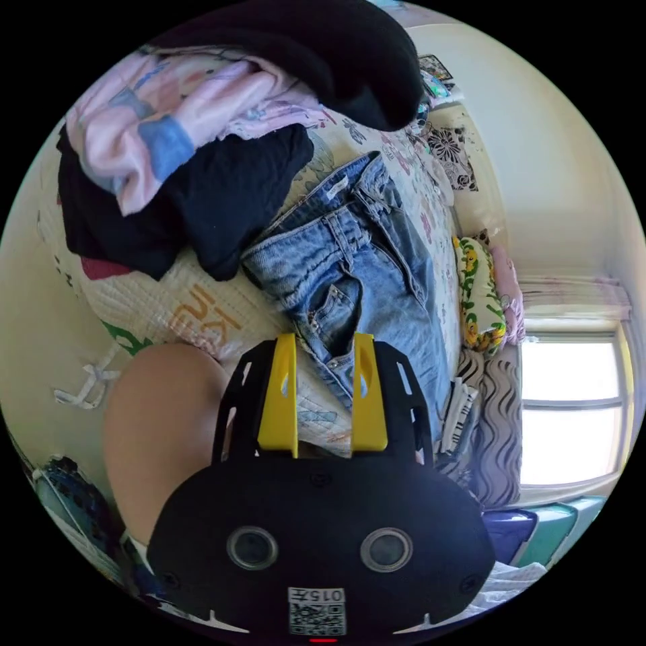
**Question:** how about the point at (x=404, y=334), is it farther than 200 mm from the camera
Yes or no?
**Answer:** yes

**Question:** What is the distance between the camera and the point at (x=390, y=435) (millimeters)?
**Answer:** Approximately 63 mm.

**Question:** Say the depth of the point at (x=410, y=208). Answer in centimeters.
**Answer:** Close to 46.2 cm.

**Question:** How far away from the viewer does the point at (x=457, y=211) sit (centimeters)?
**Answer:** That's 136.1 cm.

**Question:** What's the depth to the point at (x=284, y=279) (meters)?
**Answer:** Depth: 0.146 m.

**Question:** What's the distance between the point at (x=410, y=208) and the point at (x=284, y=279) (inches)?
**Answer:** Best guess: 20.9 in.

